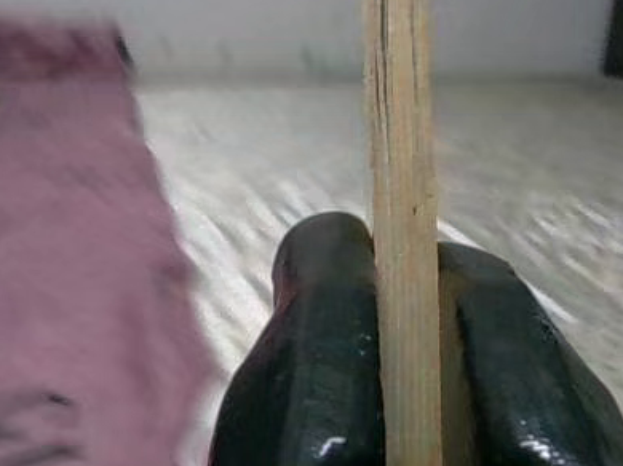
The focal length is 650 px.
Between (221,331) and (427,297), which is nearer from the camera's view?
(427,297)

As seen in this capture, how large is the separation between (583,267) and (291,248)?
1.778ft

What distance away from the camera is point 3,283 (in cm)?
47.1

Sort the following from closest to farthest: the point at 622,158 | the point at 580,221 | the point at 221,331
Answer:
the point at 221,331 < the point at 580,221 < the point at 622,158

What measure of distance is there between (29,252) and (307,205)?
279mm

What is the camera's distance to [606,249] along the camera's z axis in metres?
0.602

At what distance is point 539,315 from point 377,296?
0.017m

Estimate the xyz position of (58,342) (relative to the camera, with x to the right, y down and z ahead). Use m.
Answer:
(-0.150, 0.065, 0.398)

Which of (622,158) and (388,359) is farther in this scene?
(622,158)

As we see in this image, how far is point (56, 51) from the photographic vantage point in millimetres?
1149

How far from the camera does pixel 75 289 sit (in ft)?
1.509

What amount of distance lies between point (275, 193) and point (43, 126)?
1.140ft

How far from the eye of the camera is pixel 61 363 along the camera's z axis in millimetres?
378

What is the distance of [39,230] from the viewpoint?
0.558m

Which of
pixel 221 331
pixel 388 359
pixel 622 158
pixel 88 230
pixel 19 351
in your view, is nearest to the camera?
pixel 388 359

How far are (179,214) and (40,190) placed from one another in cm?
13.2

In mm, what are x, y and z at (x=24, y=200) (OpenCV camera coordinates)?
(-265, -31, 618)

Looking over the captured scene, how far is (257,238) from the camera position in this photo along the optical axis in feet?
1.990

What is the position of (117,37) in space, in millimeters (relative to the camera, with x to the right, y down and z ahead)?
(-350, -354, 1185)

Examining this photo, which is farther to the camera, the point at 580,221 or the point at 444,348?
the point at 580,221

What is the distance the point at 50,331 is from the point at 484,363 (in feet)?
1.291

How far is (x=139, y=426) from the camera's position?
1.063 feet

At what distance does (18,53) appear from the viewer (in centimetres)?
113.8
